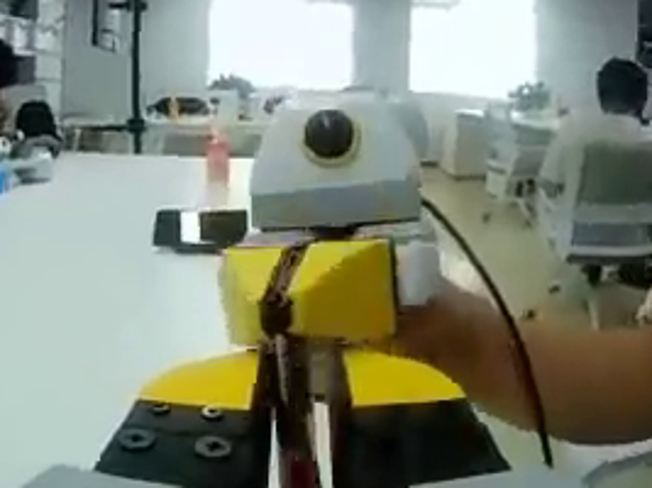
1. distance from camera to point (250, 3)?
4.69 m
2. distance from camera to point (382, 303)?
0.14 m
3. distance from camera to point (467, 123)?
4.88 m
4. distance from camera to point (565, 40)?
4.78 m
5. distance from camera to point (382, 169)?
0.23 m
6. distance from camera to point (521, 123)?
3.85 m
7. What's the depth of point (238, 59) in this frame?
4.81 m
8. Give the 3D distance separating point (250, 3) and point (565, 40).
3.39 m
